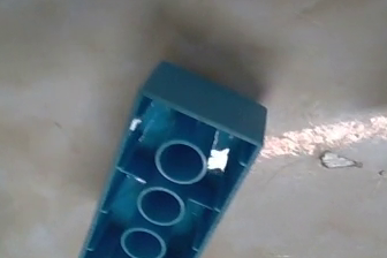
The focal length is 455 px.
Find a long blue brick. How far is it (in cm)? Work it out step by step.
Position in the image: (172, 183)
Edges: (115, 159), (229, 204)
Apparent span = √((229 − 115)² + (204 − 159)²) = 123 px
True span ≈ 3.1 cm
Depth = focal length × true span / apparent span = 455 × 3.1 / 123 = 11.5 cm
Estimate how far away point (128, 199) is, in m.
0.127
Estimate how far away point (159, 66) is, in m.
0.116
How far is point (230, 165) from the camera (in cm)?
11.7
